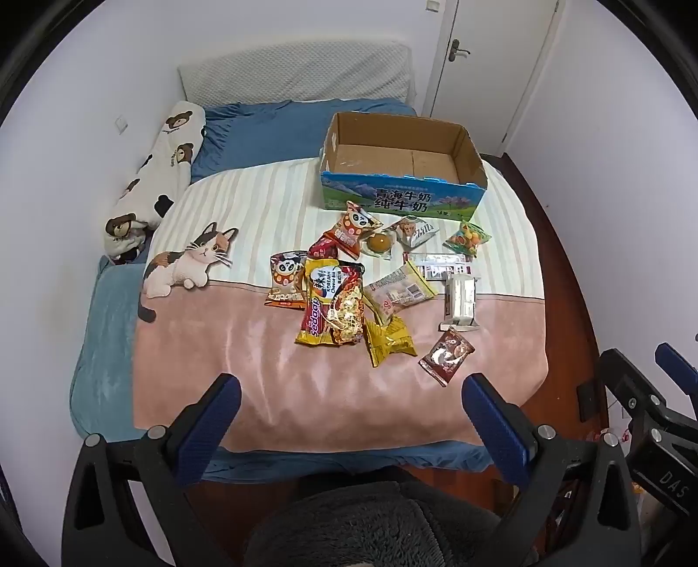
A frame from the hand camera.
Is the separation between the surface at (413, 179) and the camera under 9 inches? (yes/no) no
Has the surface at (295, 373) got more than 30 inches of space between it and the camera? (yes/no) no
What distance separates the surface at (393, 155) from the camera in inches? 24.8 inches
